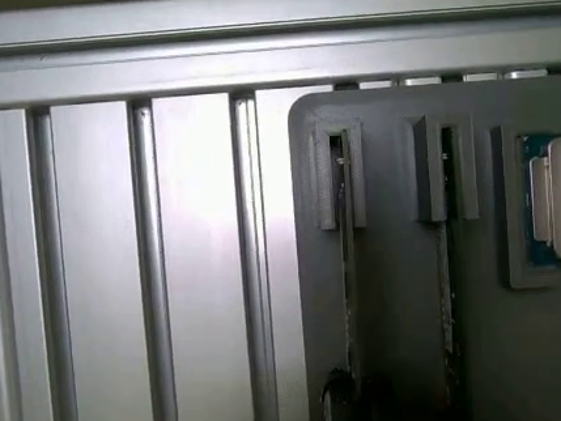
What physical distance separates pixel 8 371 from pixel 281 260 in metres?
0.116

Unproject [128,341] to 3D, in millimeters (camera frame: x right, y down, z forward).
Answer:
(-58, 51, 199)

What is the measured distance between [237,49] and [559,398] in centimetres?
17.7

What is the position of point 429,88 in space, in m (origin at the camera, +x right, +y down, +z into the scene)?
(0.054, -0.044, 0.186)

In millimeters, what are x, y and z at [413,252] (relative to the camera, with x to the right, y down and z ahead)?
(48, 15, 184)

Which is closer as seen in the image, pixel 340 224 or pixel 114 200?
pixel 340 224

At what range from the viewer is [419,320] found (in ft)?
0.601

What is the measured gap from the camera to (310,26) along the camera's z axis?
0.647 feet

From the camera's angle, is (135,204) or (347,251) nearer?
(347,251)

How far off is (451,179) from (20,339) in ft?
0.564

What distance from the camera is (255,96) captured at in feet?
0.650

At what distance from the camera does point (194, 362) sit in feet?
0.646

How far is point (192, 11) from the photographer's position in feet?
0.652

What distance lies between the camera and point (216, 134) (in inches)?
7.82

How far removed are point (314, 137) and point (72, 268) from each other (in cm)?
10.6

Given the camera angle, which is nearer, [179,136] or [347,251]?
[347,251]

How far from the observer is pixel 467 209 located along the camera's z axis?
6.37 inches

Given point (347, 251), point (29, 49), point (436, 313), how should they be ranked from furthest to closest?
point (29, 49) → point (436, 313) → point (347, 251)

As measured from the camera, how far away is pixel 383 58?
7.62 inches

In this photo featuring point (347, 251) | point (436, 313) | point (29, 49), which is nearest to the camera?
point (347, 251)

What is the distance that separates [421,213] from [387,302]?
35 millimetres

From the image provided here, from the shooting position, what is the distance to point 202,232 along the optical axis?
198 mm

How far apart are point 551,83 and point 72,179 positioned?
18.2 centimetres
